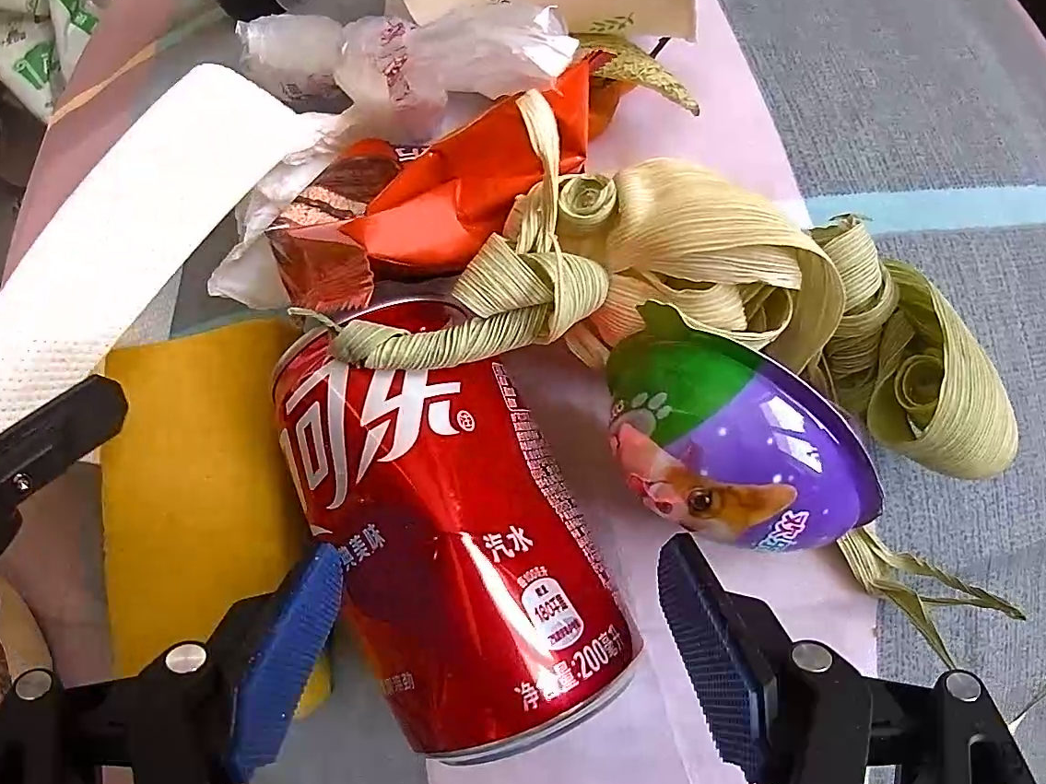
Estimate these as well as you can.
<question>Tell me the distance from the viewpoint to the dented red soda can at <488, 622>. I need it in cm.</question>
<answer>9.6 cm</answer>
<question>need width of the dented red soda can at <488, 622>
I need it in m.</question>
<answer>0.048 m</answer>
